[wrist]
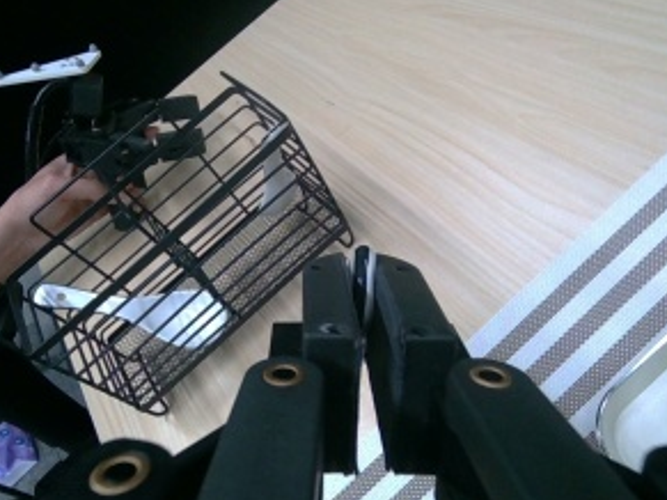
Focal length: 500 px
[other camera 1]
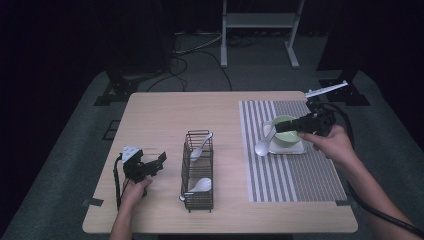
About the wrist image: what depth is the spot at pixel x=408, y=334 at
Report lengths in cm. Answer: 7.5 cm.
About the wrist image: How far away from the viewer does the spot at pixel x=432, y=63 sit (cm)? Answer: 47.2 cm.
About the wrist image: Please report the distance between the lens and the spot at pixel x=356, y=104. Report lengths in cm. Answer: 48.1 cm.
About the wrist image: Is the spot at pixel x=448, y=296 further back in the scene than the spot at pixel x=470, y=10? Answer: No.
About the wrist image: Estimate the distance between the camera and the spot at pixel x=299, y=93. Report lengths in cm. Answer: 52.3 cm.
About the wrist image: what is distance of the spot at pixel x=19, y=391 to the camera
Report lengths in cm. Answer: 55.0 cm.
